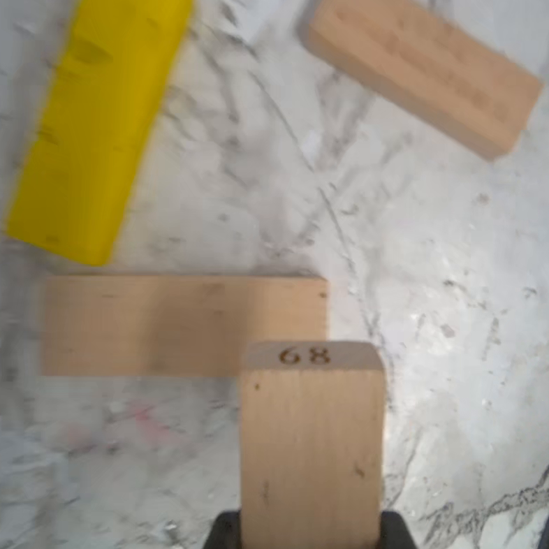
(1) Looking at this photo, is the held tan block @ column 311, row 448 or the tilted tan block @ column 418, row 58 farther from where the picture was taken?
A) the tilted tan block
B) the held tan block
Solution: A
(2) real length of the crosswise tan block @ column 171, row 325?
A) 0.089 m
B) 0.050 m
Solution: A
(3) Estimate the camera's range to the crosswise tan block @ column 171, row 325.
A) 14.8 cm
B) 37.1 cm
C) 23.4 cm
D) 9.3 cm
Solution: A
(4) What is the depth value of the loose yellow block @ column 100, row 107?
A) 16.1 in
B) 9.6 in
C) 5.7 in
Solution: C
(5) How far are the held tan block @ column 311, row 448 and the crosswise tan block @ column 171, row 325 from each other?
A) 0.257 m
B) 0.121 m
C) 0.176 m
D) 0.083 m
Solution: D
